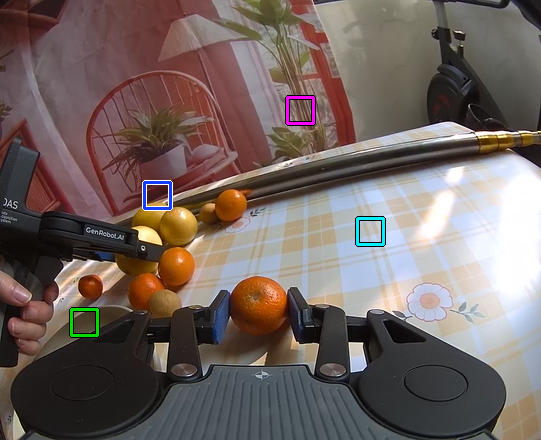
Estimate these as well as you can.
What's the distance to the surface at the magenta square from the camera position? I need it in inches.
About 29.9 in
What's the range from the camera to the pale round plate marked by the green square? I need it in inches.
About 7.5 in
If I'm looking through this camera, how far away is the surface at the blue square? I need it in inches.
About 27.1 in
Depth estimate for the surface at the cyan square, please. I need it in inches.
About 7.7 in
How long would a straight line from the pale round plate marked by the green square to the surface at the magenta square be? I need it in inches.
About 32.2 in
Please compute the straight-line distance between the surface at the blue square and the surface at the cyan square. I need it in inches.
About 25.2 in
